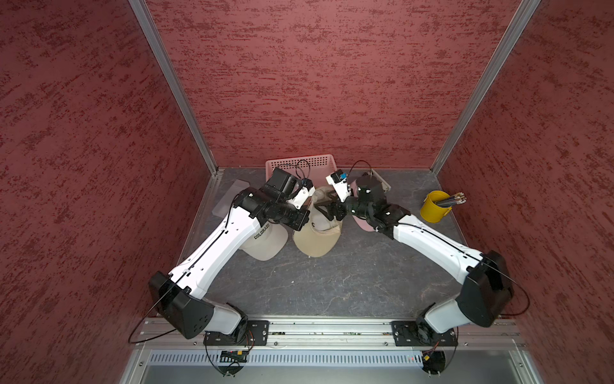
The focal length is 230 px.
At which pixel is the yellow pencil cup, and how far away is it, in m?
(432, 212), 0.974 m
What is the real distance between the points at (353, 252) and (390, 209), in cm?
38.7
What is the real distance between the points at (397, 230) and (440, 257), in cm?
10.9
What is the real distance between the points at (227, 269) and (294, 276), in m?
0.259
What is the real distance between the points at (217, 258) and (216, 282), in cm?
51.0
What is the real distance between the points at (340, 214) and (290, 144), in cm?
57.3
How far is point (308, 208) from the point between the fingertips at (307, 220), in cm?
4.2
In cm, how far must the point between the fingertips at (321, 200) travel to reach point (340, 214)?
10.7
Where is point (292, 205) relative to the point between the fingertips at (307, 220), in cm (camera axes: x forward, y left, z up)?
-9.6, 3.9, 5.6
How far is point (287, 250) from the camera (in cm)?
94.6
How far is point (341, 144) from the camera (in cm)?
114.2
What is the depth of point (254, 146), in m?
1.161
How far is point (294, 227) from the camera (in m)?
0.648
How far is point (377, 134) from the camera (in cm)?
110.6
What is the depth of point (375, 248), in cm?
95.5
